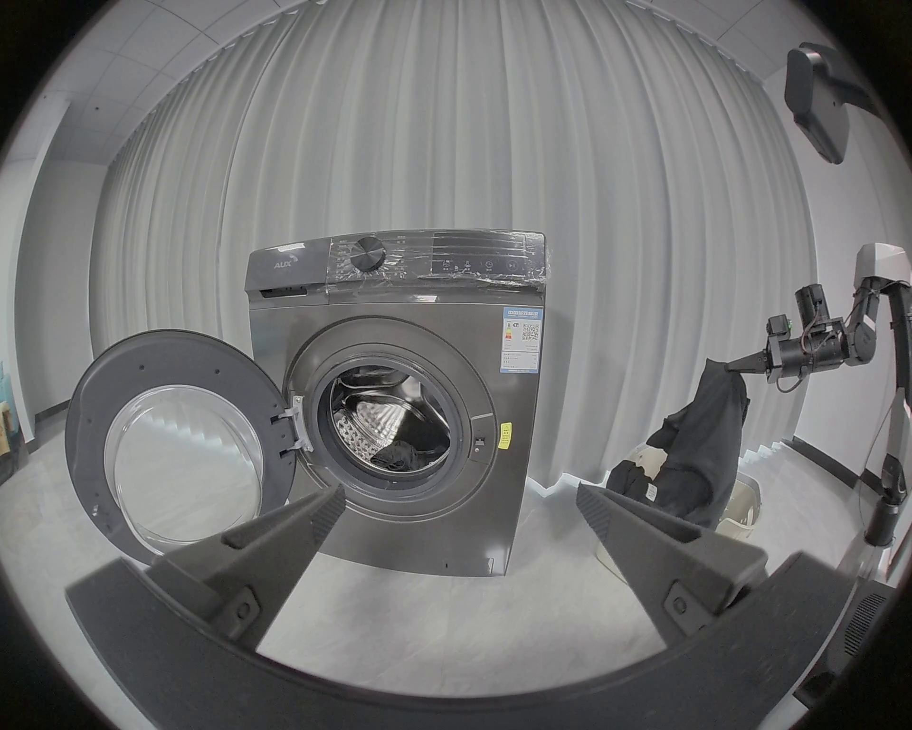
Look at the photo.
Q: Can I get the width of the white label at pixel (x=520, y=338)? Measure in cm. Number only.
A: 6.7
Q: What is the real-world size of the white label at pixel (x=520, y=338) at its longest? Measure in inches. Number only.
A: 4.4
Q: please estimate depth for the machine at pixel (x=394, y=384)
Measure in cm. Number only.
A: 75.9
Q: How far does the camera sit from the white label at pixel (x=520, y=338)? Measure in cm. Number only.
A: 40.3
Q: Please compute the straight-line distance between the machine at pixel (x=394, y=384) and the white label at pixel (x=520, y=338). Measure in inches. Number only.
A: 18.8
